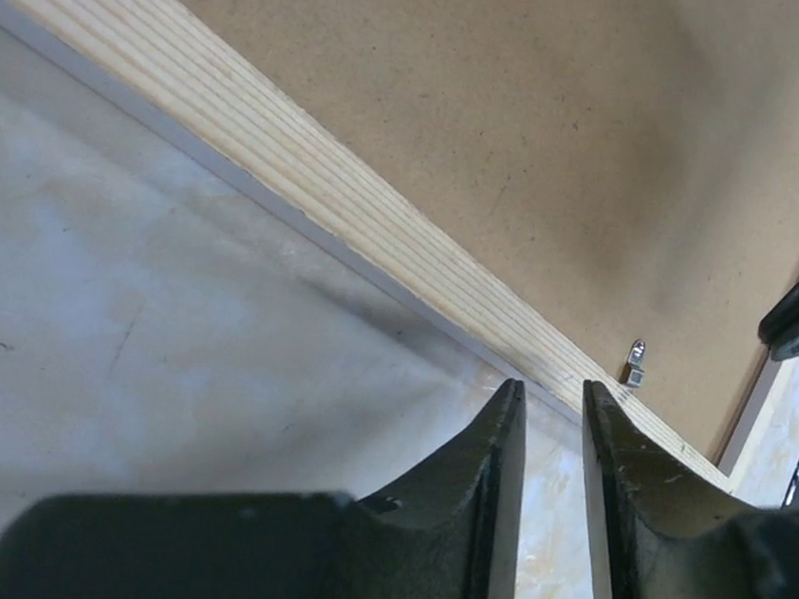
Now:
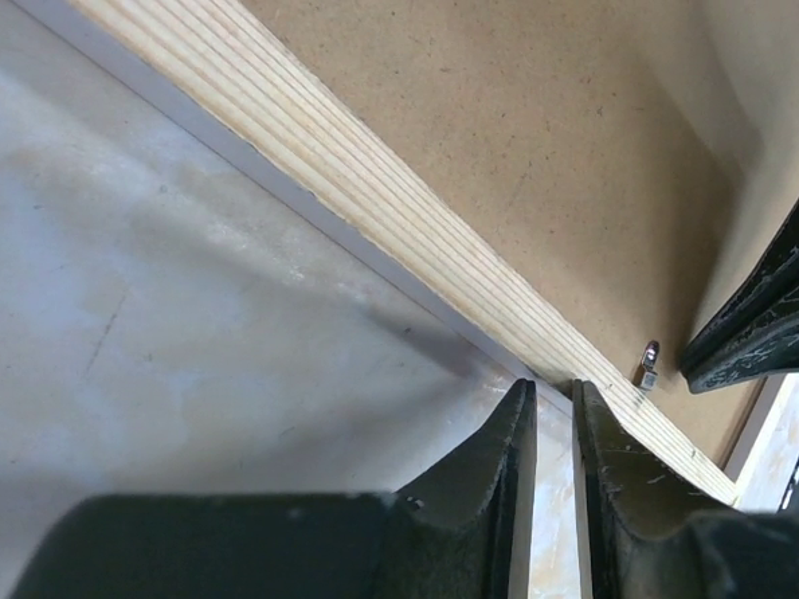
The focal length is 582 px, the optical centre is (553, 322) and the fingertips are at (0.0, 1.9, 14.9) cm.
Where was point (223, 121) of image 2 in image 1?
[221, 151]
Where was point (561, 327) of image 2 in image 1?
[543, 328]
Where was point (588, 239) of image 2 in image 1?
[569, 244]
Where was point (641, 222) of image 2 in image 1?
[621, 225]
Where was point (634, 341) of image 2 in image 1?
[619, 340]
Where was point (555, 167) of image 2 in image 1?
[533, 178]
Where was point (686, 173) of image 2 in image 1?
[665, 177]
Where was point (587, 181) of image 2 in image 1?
[565, 191]
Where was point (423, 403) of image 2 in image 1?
[416, 400]
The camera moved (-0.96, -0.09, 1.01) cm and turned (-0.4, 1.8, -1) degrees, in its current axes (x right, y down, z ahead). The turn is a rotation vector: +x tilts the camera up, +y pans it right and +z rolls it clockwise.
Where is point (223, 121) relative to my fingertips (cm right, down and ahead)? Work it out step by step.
Match in image 1: (221, 151)
Lens distortion: small
With the camera's turn undone = (221, 151) rotated by (0.4, -1.8, 1) degrees = (199, 137)
Disparity in x = 199 − 223 = -24 px
Pixels from centre = 199 − 553 = -354 px
Depth = (focal length × move right − pixels from centre × move ahead) / disparity = (582 × (-0.96) − (-354) × 1.01) / (-24) = (-558.72 − (-357.54)) / (-24) = -201.18 / (-24) = 8.4 cm
Right of the camera = (x − centre x) × depth / focal length = (223 − 553) × 8.4 / 582 = -4.8 cm
Down from the camera = (y − centre y) × depth / focal length = (121 − 322) × 8.4 / 582 = -2.9 cm
From the fingertips = (right, down, depth) − fingertips = (-4.8, -2.9, 8.4) − (0.0, 1.9, 14.9) = (-4.8, -4.8, -6.5) cm
If I closed now, would that point be between the fingertips? no
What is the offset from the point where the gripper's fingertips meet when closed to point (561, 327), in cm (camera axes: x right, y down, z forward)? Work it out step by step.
Match in image 1: (543, 328)
Lens distortion: small
With the camera's turn undone = (543, 328) rotated by (0.4, -1.8, 1) degrees = (525, 324)
Disparity in x = 525 − 561 = -36 px
Pixels from centre = 525 − 553 = -28 px
Depth = (focal length × move right − pixels from centre × move ahead) / disparity = (582 × (-0.96) − (-28) × 1.01) / (-36) = (-558.72 − (-28.28)) / (-36) = -530.44 / (-36) = 14.7 cm
Right of the camera = (x − centre x) × depth / focal length = (561 − 553) × 14.7 / 582 = 0.2 cm
Down from the camera = (y − centre y) × depth / focal length = (327 − 322) × 14.7 / 582 = 0.1 cm
From the fingertips = (right, down, depth) − fingertips = (0.2, 0.1, 14.7) − (0.0, 1.9, 14.9) = (0.2, -1.8, -0.2) cm
If I closed now, would that point be between the fingertips? maybe
